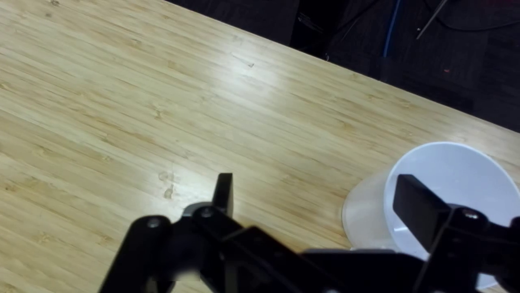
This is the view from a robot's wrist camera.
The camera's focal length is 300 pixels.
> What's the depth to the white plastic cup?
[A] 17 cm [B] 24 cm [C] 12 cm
[A] 17 cm
